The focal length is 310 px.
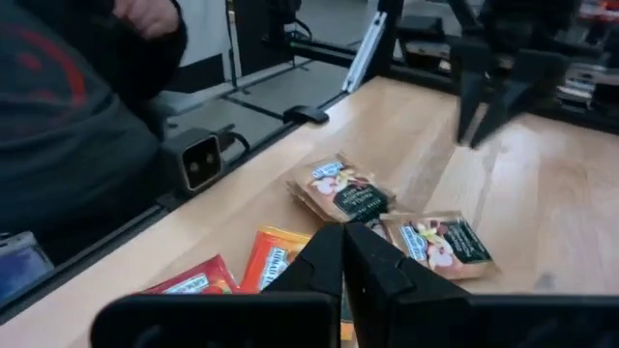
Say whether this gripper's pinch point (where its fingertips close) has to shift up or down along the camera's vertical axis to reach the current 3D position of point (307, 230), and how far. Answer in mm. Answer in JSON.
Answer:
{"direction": "down", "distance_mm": 27}

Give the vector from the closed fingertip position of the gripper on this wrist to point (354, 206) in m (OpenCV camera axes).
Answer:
(0.025, 0.006, 0.144)

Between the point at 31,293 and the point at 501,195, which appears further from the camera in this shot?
the point at 501,195

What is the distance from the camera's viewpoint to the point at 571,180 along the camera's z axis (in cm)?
34.4

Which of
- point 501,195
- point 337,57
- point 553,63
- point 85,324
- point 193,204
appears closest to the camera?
point 85,324

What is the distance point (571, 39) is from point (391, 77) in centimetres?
37.3

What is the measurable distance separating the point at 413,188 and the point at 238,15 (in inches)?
94.10

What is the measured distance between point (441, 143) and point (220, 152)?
26.8 cm

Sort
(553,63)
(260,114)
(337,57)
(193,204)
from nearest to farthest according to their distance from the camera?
(553,63)
(193,204)
(337,57)
(260,114)

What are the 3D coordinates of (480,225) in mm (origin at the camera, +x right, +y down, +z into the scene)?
(151, 44, 279)

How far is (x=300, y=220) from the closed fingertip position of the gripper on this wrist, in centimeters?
16.5

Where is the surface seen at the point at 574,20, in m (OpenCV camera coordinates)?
(0.190, -0.112, 0.224)

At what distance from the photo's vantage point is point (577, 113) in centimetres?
45.1

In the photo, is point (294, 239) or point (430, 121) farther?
point (430, 121)

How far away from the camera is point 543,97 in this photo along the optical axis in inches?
8.90

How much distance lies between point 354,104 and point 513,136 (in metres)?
0.220

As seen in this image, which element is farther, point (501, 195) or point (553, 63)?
point (501, 195)

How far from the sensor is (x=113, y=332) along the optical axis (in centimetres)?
3.7

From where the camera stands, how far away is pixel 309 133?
0.398 m

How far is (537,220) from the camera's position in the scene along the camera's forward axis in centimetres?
28.8

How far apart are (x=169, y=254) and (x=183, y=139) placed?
3.88 inches

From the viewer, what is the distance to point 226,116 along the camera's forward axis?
2.144 metres

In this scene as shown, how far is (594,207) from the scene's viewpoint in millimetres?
308

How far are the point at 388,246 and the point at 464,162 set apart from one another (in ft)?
1.052

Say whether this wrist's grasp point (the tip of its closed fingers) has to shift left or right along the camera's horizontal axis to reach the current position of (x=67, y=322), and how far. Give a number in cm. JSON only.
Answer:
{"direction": "left", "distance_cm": 15.7}

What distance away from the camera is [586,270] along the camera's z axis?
9.65 inches

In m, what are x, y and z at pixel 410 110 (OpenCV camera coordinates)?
(0.149, -0.098, 0.470)
